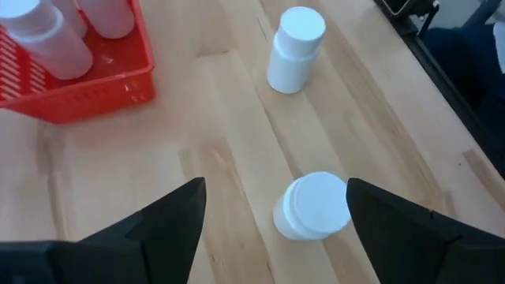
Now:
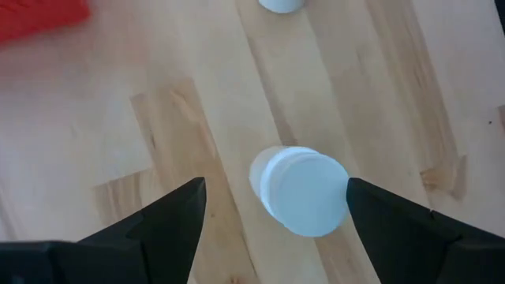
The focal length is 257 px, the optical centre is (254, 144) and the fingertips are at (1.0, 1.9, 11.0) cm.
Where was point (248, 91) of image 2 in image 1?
[267, 145]
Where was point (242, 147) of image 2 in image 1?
[264, 187]
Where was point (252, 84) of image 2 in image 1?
[269, 140]
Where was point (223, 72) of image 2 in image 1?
[248, 133]
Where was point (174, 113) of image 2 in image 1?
[211, 162]
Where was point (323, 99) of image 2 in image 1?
[325, 151]
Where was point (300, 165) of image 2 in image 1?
[308, 180]
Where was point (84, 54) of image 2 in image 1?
[148, 124]
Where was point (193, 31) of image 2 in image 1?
[226, 107]
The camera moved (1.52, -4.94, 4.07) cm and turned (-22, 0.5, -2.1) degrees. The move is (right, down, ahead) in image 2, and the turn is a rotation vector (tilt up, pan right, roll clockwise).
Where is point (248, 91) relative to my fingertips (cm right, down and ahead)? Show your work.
Same point in image 1: (267, 145)
Lens distortion: small
With the camera's turn undone = (267, 145) rotated by (22, -0.5, 2.1) degrees = (268, 42)
Shift in y = 42 − 91 = -49 px
Pixels from centre = 42 − 144 = -102 px
Depth = (focal length × move down − pixels from centre × move ahead) ÷ shift = (257 × (-4.94) − (-102) × 4.07) ÷ (-49) = (-1269.58 − (-415.14)) ÷ (-49) = -854.44 ÷ (-49) = 17.4 cm
Right of the camera = (x − centre x) × depth ÷ focal length = (248 − 254) × 17.4 ÷ 257 = -0.4 cm
Down from the camera = (y − centre y) × depth ÷ focal length = (91 − 144) × 17.4 ÷ 257 = -3.6 cm
Offset = (right, down, depth) − fingertips = (-0.4, -3.6, 17.4) − (1.0, 1.9, 11.0) = (-1.4, -5.5, 6.4) cm
Between the fingers? no
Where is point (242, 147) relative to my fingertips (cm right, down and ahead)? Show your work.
Same point in image 1: (264, 187)
Lens distortion: small
With the camera's turn undone = (264, 187) rotated by (22, -0.5, 2.1) degrees = (262, 87)
Shift in y = 87 − 147 = -60 px
Pixels from centre = 87 − 144 = -57 px
Depth = (focal length × move down − pixels from centre × move ahead) ÷ shift = (257 × (-4.94) − (-57) × 4.07) ÷ (-60) = (-1269.58 − (-231.99)) ÷ (-60) = -1037.59 ÷ (-60) = 17.3 cm
Right of the camera = (x − centre x) × depth ÷ focal length = (242 − 254) × 17.3 ÷ 257 = -0.8 cm
Down from the camera = (y − centre y) × depth ÷ focal length = (147 − 144) × 17.3 ÷ 257 = 0.2 cm
Offset = (right, down, depth) − fingertips = (-0.8, 0.2, 17.3) − (1.0, 1.9, 11.0) = (-1.8, -1.7, 6.3) cm
Between the fingers? no
